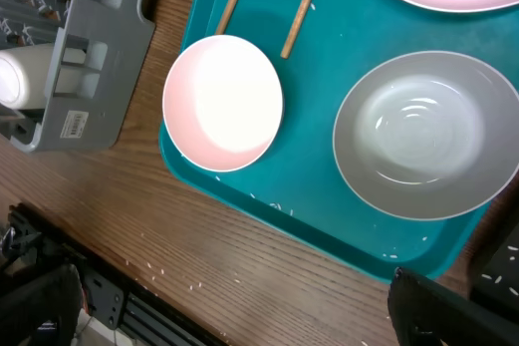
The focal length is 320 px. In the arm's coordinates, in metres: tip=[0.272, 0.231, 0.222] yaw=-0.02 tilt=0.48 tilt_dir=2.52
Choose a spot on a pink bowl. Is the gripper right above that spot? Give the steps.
Pink bowl: at (221, 92)
Going straight down, the gripper lands at: (331, 166)
Error right in the picture ≈ -0.103 m
Error up in the picture ≈ 0.068 m
Picture right, in the arm's axes = (cos(yaw), sin(yaw)) = (cos(-0.02), sin(-0.02)) = (1.000, -0.020)
Picture up, in the arm's axes = (-sin(yaw), cos(yaw)) = (0.020, 1.000)
Move = error right × picture right + error up × picture up = -0.103 × (1.000, -0.020) + 0.068 × (0.020, 1.000) = (-0.102, 0.070) m
New position = tip + move = (0.272, 0.231) + (-0.102, 0.070) = (0.170, 0.301) m
Length of the move = √((-0.102)² + 0.070²) = 0.124 m
Lined up (within 0.02 m)? 0.124 ≥ 0.02, so no
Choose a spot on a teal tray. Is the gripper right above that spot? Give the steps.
Teal tray: at (363, 27)
Going straight down, the gripper lands at: (331, 166)
Error right in the picture ≈ 0.021 m
Error up in the picture ≈ 0.120 m
Picture right, in the arm's axes = (cos(yaw), sin(yaw)) = (cos(-0.02), sin(-0.02)) = (1.000, -0.020)
Picture up, in the arm's axes = (-sin(yaw), cos(yaw)) = (0.020, 1.000)
Move = error right × picture right + error up × picture up = 0.021 × (1.000, -0.020) + 0.120 × (0.020, 1.000) = (0.023, 0.120) m
New position = tip + move = (0.272, 0.231) + (0.023, 0.120) = (0.295, 0.351) m
Length of the move = √(0.023² + 0.120²) = 0.122 m
Lined up (within 0.02 m)? 0.122 ≥ 0.02, so no
